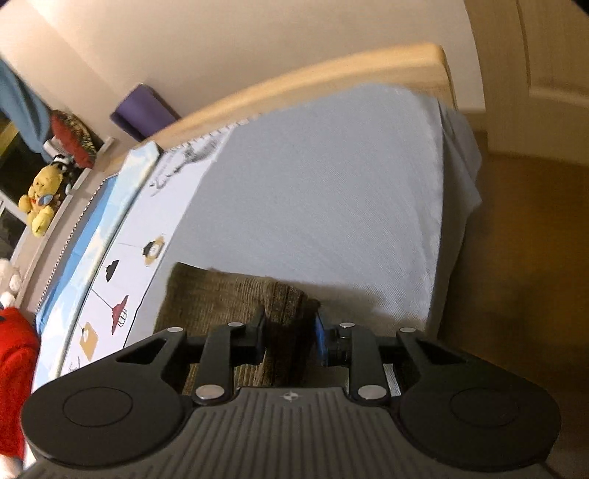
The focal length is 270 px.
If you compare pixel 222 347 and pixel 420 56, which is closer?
pixel 222 347

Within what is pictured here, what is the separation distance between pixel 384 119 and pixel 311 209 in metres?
0.155

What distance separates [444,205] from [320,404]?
0.770 ft

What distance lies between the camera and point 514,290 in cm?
45.7

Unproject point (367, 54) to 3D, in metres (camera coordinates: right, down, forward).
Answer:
(0.127, -0.322, 0.363)

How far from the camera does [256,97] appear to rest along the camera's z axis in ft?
1.559

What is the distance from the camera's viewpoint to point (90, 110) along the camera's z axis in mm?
1056

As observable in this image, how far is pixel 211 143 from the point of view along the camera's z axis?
0.563 metres

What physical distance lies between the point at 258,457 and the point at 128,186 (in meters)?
0.926

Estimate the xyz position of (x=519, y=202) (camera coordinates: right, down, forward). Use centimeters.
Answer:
(59.9, -12.2, 53.1)

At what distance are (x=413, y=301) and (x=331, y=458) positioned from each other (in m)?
0.178

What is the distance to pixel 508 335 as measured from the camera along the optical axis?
0.420 m

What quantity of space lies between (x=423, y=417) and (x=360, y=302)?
17.3 centimetres

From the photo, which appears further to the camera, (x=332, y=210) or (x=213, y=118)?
(x=213, y=118)

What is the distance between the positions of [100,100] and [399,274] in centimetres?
165.9

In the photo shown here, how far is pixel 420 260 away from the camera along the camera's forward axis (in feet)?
0.682

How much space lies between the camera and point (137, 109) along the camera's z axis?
1.038 meters

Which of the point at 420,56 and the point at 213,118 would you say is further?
the point at 213,118

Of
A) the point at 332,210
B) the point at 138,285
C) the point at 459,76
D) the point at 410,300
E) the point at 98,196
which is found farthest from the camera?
the point at 98,196

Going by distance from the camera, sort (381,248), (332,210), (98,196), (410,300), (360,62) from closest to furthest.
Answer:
(410,300)
(381,248)
(332,210)
(360,62)
(98,196)

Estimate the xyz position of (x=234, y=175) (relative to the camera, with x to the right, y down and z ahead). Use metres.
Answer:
(-0.091, -0.117, 0.426)

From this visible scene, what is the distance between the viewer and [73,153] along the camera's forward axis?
1072 mm

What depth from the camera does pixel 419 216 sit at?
227 millimetres
